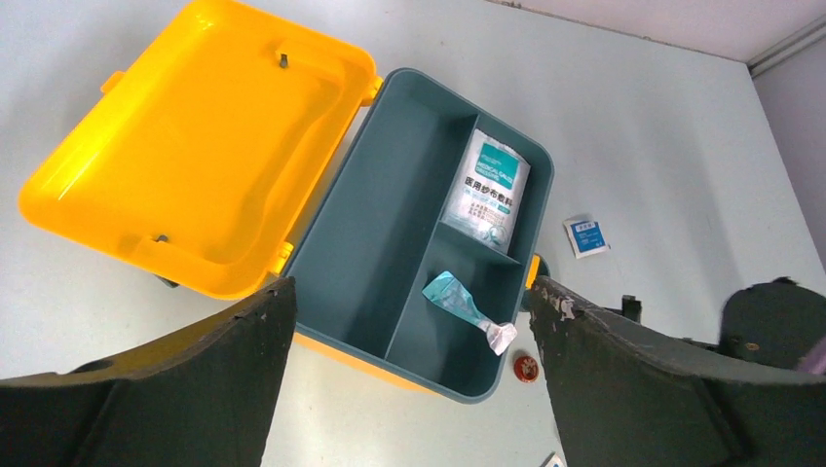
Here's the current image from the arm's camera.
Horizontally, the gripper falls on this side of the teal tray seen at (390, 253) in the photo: right
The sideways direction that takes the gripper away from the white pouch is left.
